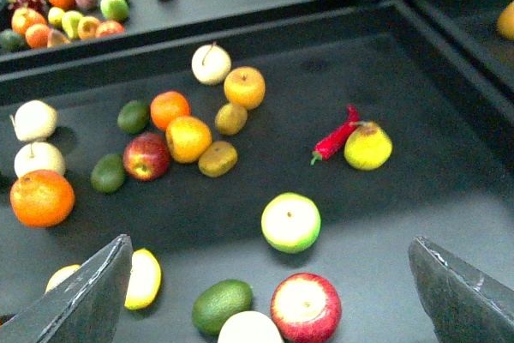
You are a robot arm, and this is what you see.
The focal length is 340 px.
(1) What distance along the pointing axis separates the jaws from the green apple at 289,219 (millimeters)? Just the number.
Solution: 294
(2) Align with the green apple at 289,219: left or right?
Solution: right
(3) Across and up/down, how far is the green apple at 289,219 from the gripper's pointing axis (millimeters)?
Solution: 59 to the right and 217 down
